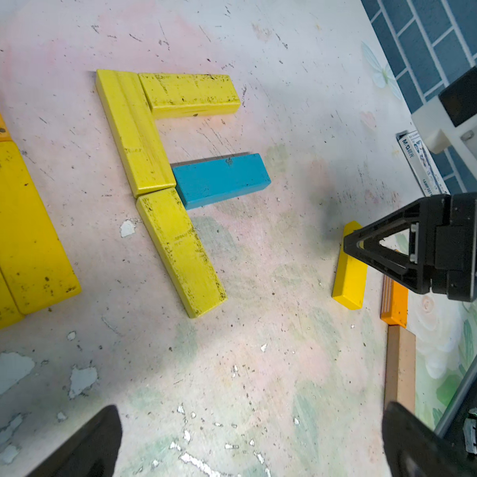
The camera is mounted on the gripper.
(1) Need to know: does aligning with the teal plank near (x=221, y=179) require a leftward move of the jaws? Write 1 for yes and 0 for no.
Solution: 1
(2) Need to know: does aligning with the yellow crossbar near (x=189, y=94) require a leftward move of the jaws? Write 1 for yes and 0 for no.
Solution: 1
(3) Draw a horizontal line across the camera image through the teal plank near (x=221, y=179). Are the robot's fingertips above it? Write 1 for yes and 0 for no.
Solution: 0
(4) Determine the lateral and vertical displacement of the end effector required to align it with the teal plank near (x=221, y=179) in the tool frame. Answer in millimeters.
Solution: 25 mm left, 40 mm up
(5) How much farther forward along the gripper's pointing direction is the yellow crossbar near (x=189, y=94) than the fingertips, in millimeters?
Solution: 198 mm
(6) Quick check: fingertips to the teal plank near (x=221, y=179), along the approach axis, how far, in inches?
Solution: 6.4 in
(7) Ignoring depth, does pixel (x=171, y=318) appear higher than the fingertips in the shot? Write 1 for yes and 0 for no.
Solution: 1
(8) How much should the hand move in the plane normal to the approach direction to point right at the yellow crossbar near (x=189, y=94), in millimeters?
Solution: 52 mm left, 100 mm up
